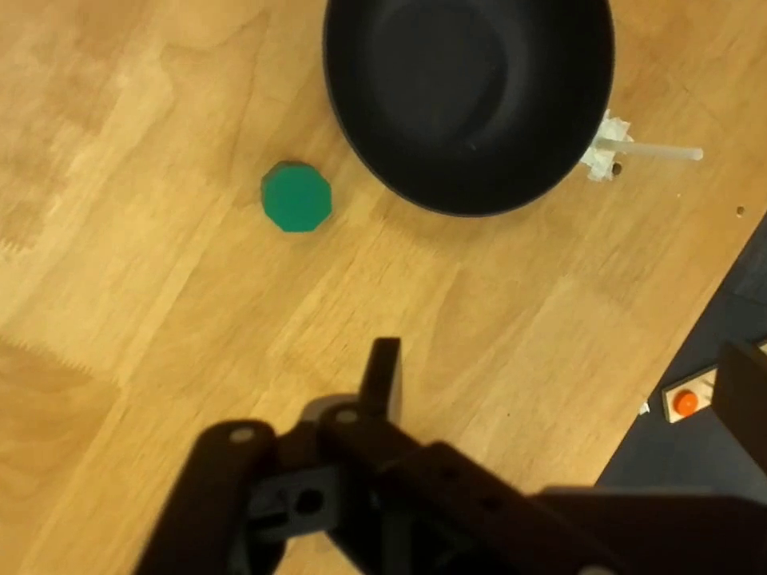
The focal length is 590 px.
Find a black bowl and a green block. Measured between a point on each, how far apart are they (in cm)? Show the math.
Black bowl: at (470, 78), depth ~ 38.5 cm
Green block: at (296, 188), depth ~ 33.1 cm
Difference in the image plane ~ 13.0 cm
Depth difference = 38.5 - 33.1 = 5.4 cm
Straight-line distance = sqrt(difference in the image plane**2 + depth difference**2) = sqrt(13.0**2 + 5.4**2) = 14.1 cm
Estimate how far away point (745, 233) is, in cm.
50.4
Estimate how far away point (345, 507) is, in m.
0.117
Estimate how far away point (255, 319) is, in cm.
38.1
